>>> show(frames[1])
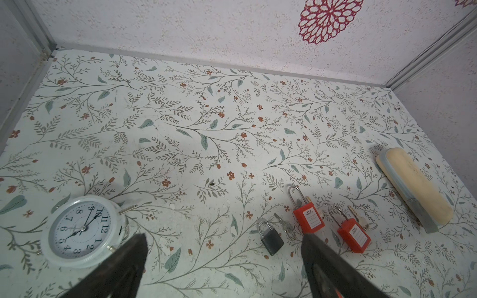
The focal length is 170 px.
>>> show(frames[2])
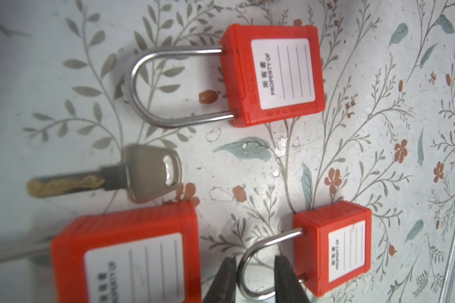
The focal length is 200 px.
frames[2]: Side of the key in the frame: left.
